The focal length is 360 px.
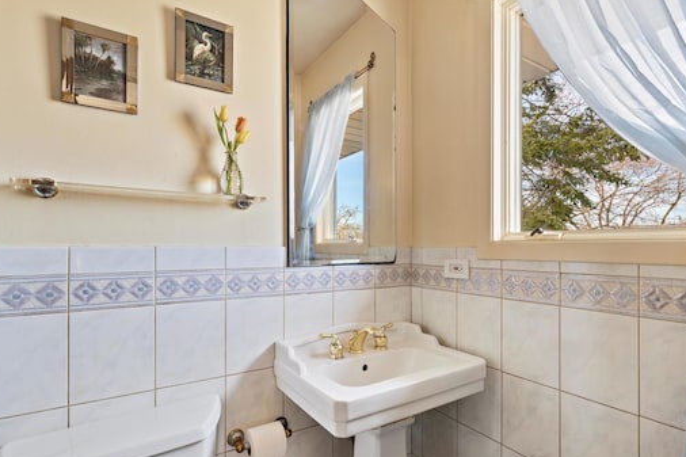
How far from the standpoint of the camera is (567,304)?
102 cm

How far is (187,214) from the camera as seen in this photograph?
1.19m

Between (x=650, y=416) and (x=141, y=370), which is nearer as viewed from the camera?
(x=650, y=416)

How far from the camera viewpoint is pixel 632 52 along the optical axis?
2.66ft

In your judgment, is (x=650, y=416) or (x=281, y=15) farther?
(x=281, y=15)

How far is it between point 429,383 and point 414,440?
0.70 meters

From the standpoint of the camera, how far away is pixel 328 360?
132 centimetres

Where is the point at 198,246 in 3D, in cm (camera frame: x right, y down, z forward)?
(-45, 6, 119)

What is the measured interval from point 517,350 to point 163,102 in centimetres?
138

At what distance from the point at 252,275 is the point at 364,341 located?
486 millimetres

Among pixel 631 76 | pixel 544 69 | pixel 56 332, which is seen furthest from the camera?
pixel 544 69

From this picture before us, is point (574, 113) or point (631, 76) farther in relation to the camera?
point (574, 113)

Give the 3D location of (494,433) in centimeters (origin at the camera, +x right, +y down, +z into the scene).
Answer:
(54, 73, 122)

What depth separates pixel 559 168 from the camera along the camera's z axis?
117 centimetres

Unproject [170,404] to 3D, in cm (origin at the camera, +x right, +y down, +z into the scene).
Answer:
(-52, 53, 112)

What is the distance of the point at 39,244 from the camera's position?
1.01 metres

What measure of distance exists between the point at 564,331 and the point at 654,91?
0.67 metres

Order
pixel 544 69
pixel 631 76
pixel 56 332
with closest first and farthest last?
pixel 631 76 → pixel 56 332 → pixel 544 69

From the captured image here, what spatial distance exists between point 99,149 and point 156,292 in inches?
17.0

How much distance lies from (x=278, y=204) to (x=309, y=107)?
0.40 meters

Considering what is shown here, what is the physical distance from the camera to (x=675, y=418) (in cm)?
79

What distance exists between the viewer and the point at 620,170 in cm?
102

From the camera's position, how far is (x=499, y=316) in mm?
1225
